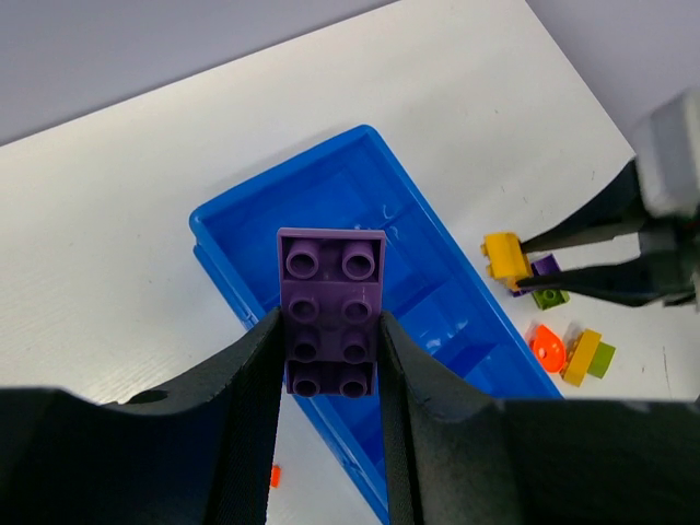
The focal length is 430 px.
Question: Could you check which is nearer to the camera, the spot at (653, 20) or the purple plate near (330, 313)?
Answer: The purple plate near (330, 313), it seems.

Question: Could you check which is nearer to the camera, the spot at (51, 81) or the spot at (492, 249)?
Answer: The spot at (492, 249), it seems.

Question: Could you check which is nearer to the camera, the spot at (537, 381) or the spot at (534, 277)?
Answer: The spot at (534, 277), it seems.

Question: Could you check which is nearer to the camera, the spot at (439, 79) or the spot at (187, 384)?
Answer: The spot at (187, 384), it seems.

